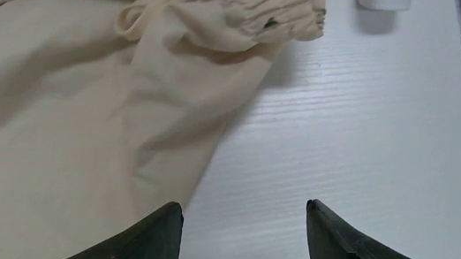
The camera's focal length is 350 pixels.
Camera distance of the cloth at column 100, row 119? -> 22.9 centimetres
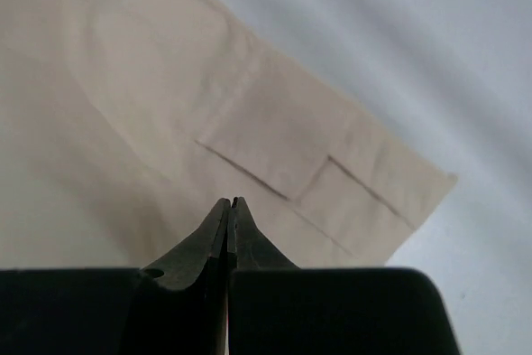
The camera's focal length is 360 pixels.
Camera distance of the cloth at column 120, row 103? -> 24.7 centimetres
